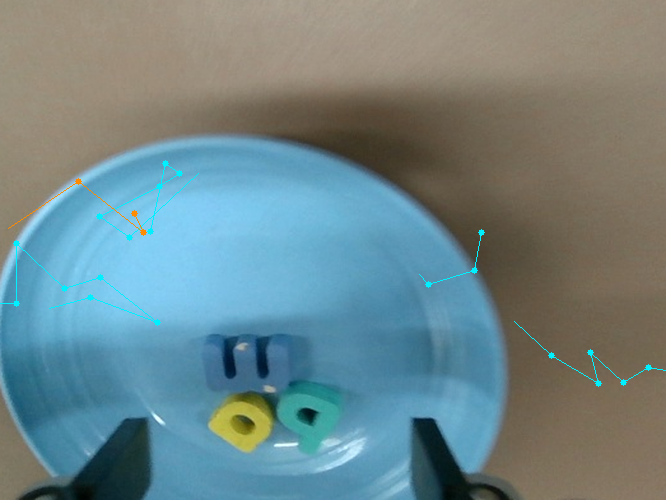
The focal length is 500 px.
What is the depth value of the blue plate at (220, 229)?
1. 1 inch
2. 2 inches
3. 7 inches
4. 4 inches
3
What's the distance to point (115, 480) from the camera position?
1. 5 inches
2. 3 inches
1
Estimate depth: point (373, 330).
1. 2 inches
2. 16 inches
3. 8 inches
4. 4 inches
3
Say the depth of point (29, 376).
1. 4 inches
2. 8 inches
2
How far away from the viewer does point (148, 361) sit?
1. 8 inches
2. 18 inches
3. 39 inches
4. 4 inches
1
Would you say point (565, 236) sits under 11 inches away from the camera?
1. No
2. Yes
2
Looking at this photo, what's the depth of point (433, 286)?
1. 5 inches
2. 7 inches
2
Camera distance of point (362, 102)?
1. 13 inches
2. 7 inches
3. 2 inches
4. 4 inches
2
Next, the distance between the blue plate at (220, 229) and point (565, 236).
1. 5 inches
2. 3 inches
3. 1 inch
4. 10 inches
1
